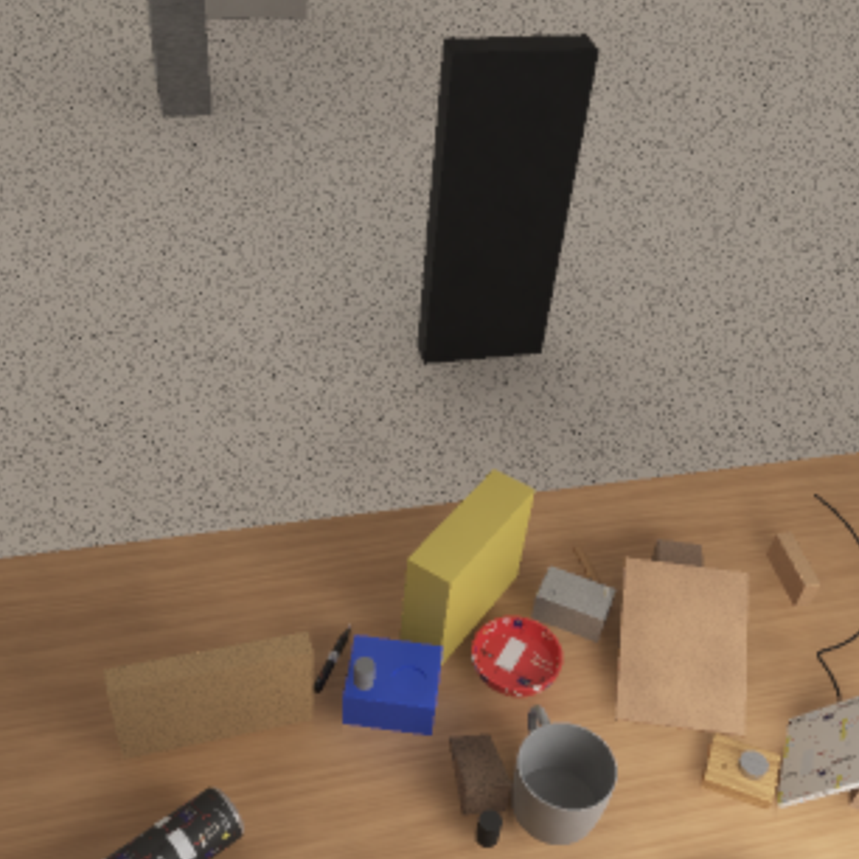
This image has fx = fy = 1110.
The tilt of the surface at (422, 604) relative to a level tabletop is 90°.
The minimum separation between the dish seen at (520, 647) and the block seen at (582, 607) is 2 centimetres.
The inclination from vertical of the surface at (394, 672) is 83°.
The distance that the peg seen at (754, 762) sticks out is 1 centimetre.
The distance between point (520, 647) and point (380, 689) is 18 centimetres.
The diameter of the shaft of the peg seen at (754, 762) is 3 centimetres.
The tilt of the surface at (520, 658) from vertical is 90°.
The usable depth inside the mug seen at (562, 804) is 7 centimetres.
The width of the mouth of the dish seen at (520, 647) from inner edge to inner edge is 9 centimetres.
